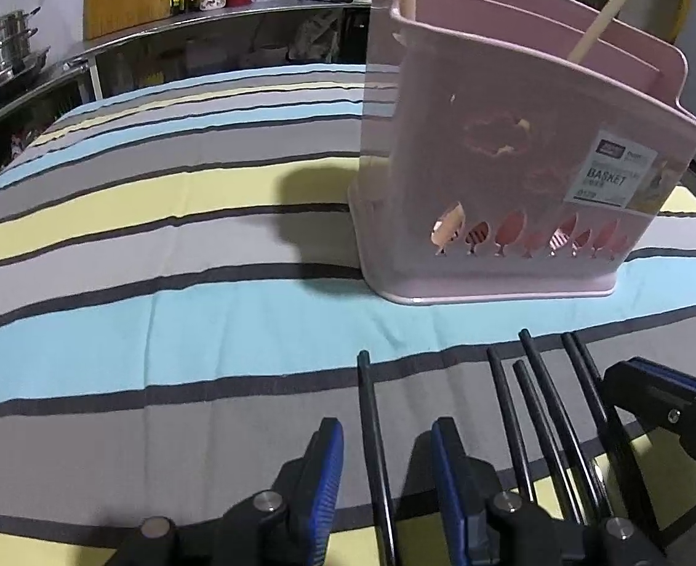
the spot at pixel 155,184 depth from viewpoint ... 21 centimetres
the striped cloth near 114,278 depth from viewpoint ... 16 centimetres
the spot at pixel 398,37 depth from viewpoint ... 10 centimetres
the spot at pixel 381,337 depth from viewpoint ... 14 centimetres
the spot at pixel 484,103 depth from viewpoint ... 10 centimetres
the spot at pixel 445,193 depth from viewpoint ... 13 centimetres
